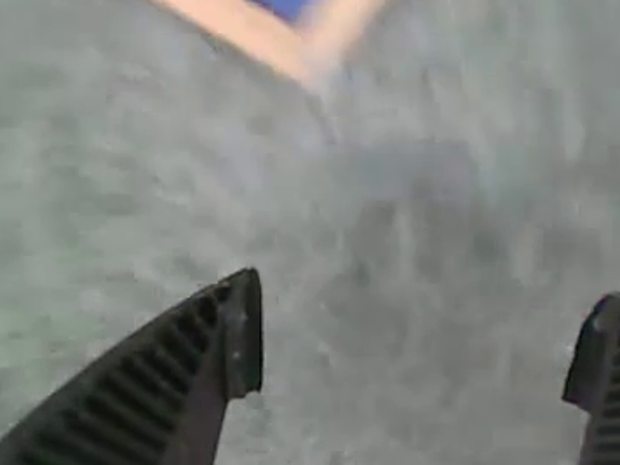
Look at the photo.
Query: Report the point-to-point distance between the point at column 498, row 157 and the point at column 269, row 357. [inches] Just the number.
Result: 2.8
Query: How far off is the point at column 498, row 157 from whoever took this picture? [inches] Just the number.
Result: 7.3
Query: What's the depth of the point at column 197, row 21 in this frame? [inches] Just the number.
Result: 6.5
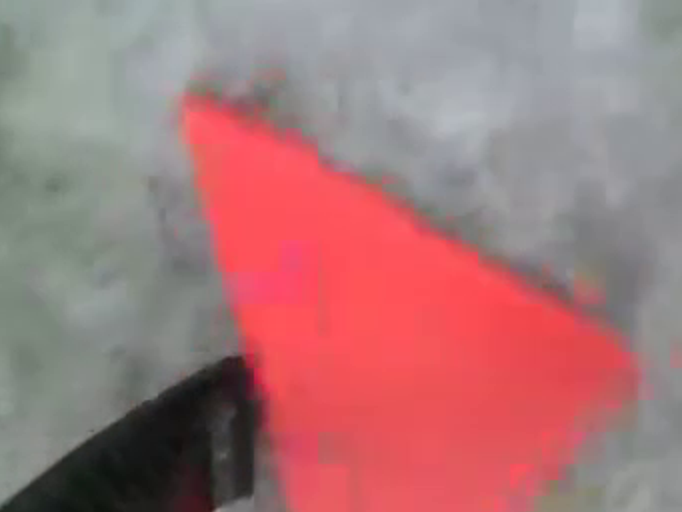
Query: Report the point-to-point distance between the point at column 249, row 471 and the point at column 467, row 149. [inches] Just the number.
Result: 2.0
Query: How far off is the point at column 633, row 247 from whoever took this picture? [inches] Just the number.
Result: 4.7
Query: What's the depth of the point at column 127, row 243 in this frame? [inches] Just the number.
Result: 4.2
